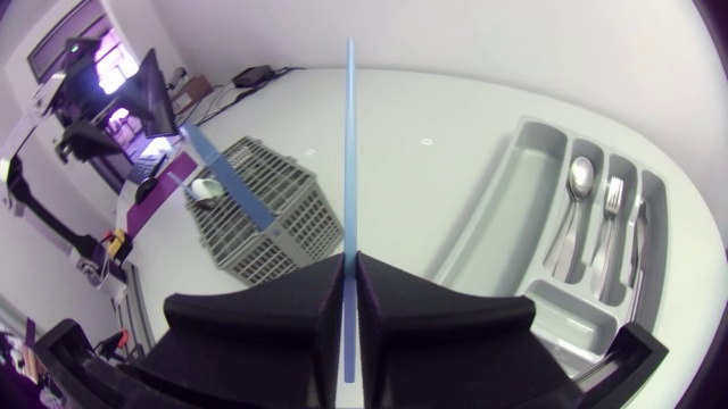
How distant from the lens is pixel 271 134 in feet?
2.110

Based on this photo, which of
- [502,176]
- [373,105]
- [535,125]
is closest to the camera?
[502,176]

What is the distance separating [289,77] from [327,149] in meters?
0.602

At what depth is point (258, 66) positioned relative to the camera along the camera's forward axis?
42.34 inches

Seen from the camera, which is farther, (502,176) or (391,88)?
(391,88)

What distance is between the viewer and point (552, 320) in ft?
0.604

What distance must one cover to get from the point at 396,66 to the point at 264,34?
65.7 centimetres

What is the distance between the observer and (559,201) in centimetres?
22.7

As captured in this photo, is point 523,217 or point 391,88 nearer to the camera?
point 523,217

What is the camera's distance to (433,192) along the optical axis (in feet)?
1.188

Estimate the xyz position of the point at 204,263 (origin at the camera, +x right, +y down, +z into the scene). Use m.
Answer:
(-0.276, 0.133, 0.408)

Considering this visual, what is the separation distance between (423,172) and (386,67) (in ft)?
1.526

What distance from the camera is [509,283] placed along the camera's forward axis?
239mm

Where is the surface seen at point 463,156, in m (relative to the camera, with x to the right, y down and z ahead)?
(0.178, -0.057, 0.390)

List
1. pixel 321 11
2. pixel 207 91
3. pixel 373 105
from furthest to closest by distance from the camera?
pixel 207 91
pixel 321 11
pixel 373 105

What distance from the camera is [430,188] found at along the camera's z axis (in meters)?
0.371

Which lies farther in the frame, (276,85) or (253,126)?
(276,85)

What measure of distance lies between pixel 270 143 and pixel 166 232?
35.4 centimetres

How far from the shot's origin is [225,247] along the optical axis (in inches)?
9.72

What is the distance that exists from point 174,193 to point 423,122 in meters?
0.698

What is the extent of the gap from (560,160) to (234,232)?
0.448 metres

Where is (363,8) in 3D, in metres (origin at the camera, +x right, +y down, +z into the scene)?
(0.027, -0.506, 0.584)

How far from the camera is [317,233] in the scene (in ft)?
1.024
